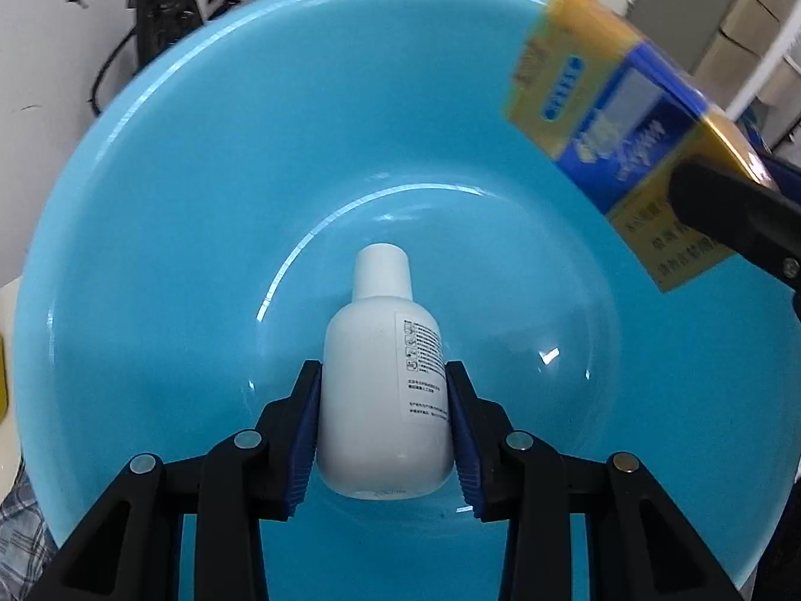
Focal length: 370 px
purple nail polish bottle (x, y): Not in the image.
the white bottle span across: 1.4in.
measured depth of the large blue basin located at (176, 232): 5.0in.
